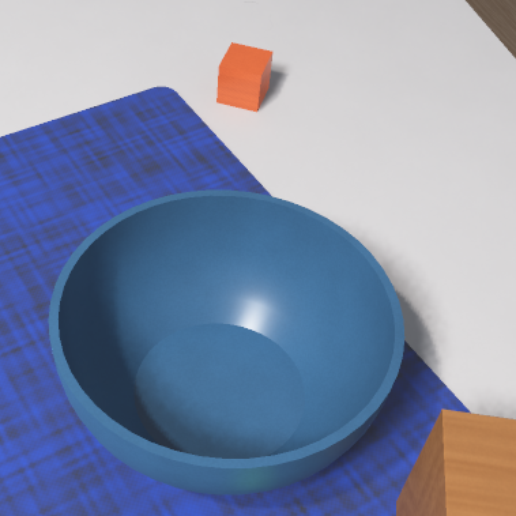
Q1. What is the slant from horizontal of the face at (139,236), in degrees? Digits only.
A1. 83

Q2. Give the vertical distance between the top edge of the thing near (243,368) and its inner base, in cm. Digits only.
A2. 4.4

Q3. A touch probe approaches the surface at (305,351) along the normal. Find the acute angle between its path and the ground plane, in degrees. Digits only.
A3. 50

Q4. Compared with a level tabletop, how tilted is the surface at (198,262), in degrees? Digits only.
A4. 59

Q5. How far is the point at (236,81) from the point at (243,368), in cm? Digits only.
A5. 16.0

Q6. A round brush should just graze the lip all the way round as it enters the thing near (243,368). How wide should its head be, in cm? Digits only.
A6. 10.3

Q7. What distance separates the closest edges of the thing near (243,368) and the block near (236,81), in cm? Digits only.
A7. 11.5

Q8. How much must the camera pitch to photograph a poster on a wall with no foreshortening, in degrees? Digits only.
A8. 47

